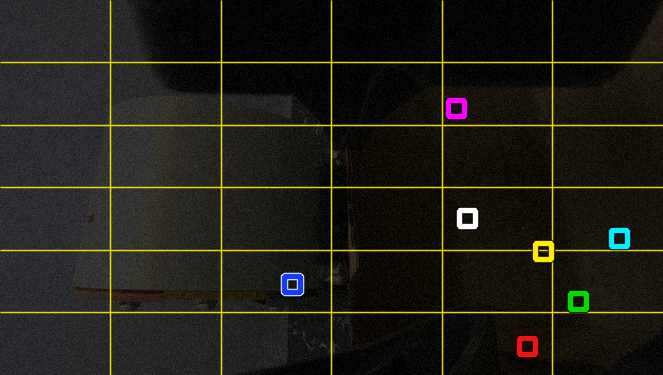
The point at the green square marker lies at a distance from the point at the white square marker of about 2.4 in.
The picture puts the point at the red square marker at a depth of 5.4 in.
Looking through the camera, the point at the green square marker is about 5.7 in away.
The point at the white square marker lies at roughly 7.3 in from the camera.
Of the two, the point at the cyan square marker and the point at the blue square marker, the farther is the point at the blue square marker.
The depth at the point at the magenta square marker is 7.9 in.
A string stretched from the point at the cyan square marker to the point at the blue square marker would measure 9.4 in.
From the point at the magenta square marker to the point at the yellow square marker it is 3.6 in.
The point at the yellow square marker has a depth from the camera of 6.3 in.
